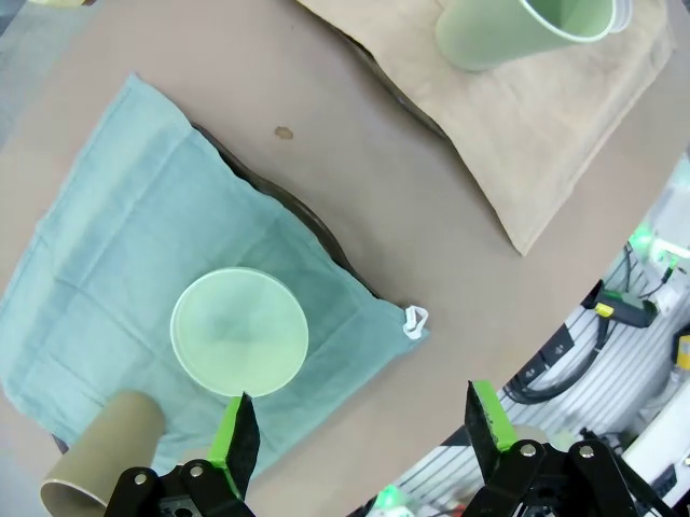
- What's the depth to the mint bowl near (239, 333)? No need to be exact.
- 31 cm
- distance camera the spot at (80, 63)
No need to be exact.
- 28 cm
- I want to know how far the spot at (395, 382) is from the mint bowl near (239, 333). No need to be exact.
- 18 cm
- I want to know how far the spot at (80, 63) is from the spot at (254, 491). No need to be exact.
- 51 cm
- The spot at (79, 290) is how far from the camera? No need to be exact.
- 32 cm
